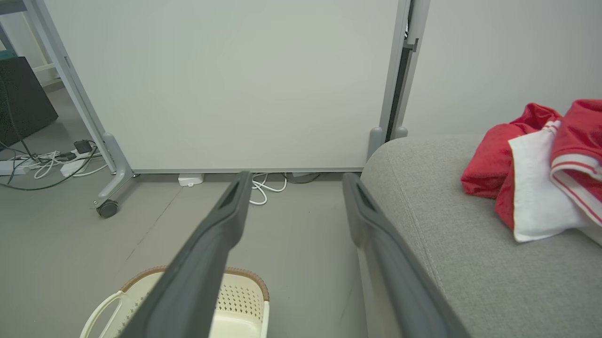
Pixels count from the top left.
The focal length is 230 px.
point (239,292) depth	47 centimeters.
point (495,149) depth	27 centimeters.
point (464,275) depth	22 centimeters.
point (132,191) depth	91 centimeters.
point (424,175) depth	36 centimeters.
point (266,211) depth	80 centimeters.
